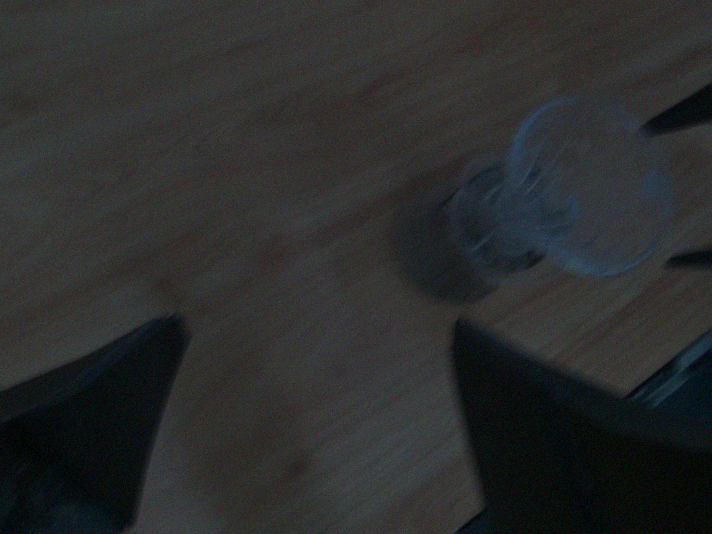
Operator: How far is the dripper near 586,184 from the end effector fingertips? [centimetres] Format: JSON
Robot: {"result_cm": 24.7}
